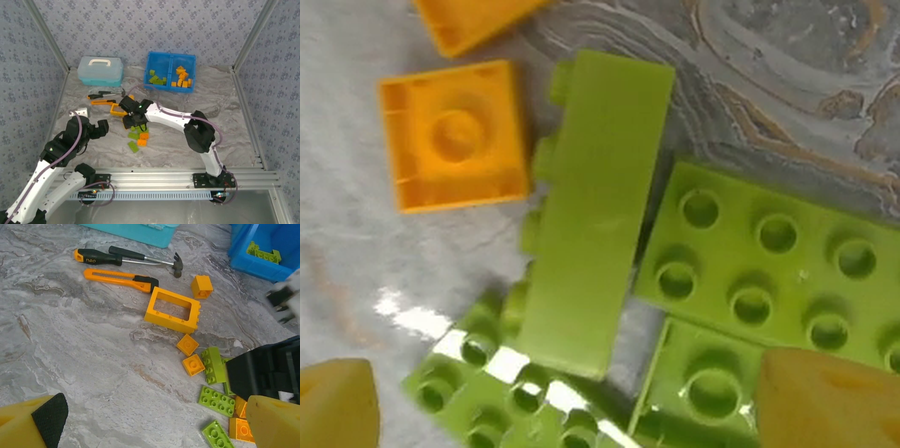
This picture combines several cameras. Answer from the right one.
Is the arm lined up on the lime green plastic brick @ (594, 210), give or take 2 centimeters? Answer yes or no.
yes
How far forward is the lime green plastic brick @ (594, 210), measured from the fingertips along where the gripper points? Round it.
0.04 meters
